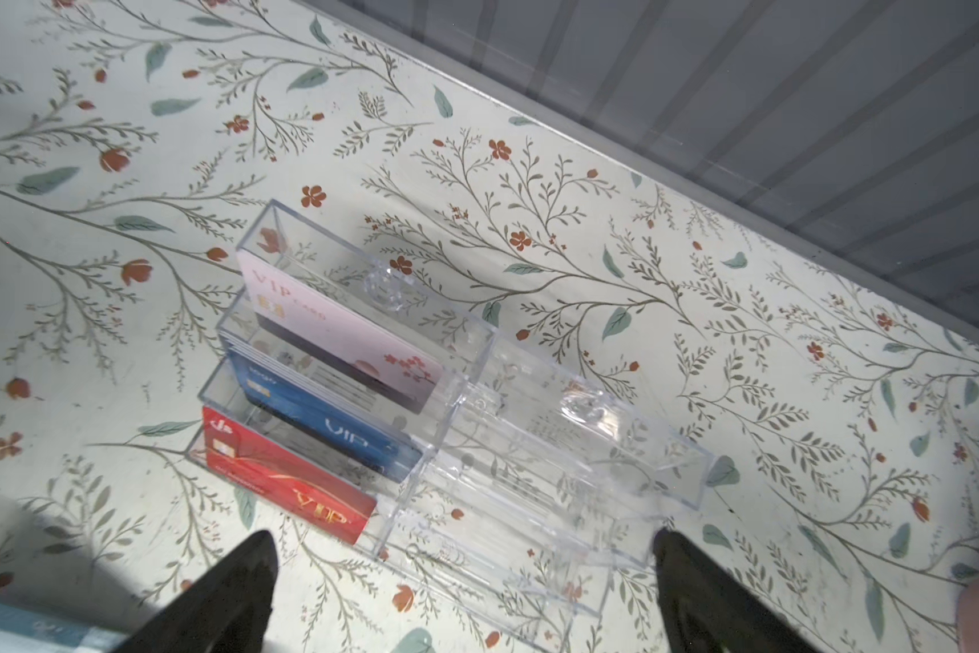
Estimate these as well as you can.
the red VIP card at 247,458 forward separation from the jaw tips along the gripper's pointing direction:
3 in.
lateral gap from the jaws to the red VIP card at 247,458:
4 in to the left.
the pink-white card at 316,324 depth estimate:
6 in.
the pink-white card at 316,324 left or right of hand:
Left.
EE-frame vertical error the pink-white card at 316,324:
1 in up.
